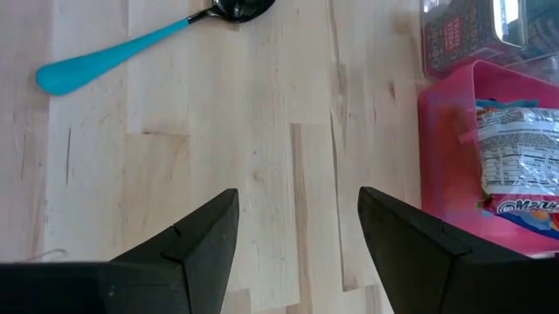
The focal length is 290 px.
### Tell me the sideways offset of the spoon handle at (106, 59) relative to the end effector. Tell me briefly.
Approximately 136 millimeters left.

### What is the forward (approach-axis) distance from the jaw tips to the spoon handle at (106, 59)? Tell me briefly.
The spoon handle at (106, 59): 119 millimeters.

